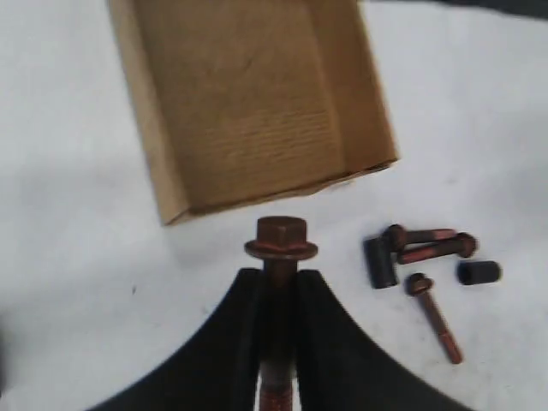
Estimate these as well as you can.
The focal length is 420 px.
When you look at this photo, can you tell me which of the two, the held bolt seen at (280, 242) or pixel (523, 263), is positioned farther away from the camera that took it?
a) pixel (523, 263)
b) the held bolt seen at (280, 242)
a) pixel (523, 263)

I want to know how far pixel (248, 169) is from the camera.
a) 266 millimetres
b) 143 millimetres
a) 266 millimetres

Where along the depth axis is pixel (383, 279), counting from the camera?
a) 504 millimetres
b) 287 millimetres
b) 287 millimetres

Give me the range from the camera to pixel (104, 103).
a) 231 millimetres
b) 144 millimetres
a) 231 millimetres

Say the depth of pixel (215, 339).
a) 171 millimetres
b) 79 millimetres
b) 79 millimetres

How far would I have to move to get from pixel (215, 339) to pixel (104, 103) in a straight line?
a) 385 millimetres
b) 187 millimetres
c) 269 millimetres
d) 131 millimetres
b) 187 millimetres

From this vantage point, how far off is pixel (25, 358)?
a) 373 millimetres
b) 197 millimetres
b) 197 millimetres

